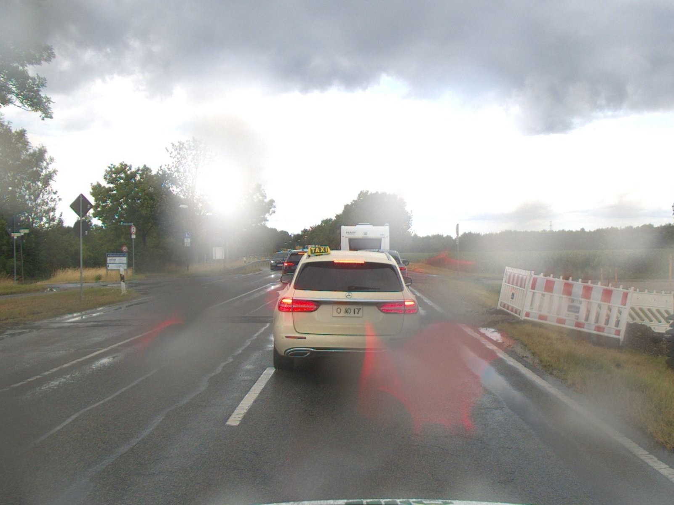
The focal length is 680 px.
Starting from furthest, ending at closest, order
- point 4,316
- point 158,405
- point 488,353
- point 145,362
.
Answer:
point 4,316 > point 488,353 > point 145,362 > point 158,405

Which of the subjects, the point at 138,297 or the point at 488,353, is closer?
the point at 488,353

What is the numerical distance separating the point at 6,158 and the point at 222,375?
75.6ft

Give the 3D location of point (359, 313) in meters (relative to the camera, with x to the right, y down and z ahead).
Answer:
(0.26, 0.65, 7.59)

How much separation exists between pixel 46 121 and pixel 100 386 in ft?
67.2

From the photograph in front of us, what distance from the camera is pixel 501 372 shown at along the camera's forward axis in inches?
335

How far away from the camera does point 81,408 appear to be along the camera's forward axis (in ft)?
21.9

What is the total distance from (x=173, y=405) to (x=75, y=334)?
23.0 ft

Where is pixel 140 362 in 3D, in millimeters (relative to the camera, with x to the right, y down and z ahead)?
(-2658, 1421, 9314)

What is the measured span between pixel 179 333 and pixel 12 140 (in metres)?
21.1

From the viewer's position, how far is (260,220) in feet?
261

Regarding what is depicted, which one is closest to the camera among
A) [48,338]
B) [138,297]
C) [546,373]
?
[546,373]

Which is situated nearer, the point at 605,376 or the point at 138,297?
the point at 605,376

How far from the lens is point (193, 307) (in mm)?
18703

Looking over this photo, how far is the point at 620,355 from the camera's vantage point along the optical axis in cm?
1051

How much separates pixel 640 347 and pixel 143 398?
953 centimetres

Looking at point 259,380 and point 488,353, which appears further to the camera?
point 488,353

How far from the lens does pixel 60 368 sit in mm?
9068

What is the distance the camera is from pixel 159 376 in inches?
321

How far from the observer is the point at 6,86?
25.0 m

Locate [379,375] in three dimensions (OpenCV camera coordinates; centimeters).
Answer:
(47, 130, 755)

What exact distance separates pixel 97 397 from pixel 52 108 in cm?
2019

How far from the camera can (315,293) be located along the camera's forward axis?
764 centimetres
